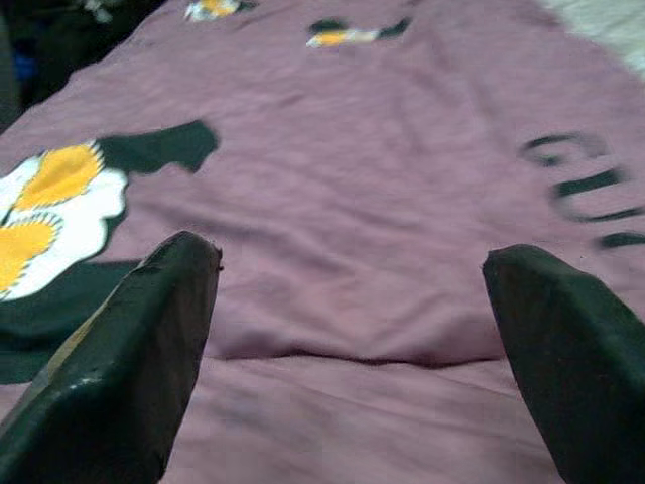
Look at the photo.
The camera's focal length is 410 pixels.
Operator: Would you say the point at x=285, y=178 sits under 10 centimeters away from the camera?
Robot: Nope
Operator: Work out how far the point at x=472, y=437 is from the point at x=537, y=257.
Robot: From the point at x=472, y=437 to the point at x=537, y=257 it is 65 millimeters.
